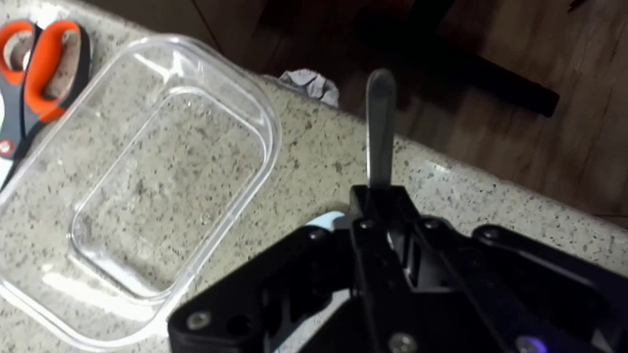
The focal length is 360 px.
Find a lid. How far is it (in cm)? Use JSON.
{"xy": [125, 197], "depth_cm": 28.4}
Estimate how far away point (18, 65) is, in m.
0.290
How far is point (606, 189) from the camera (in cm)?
115.3
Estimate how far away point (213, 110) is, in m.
0.290
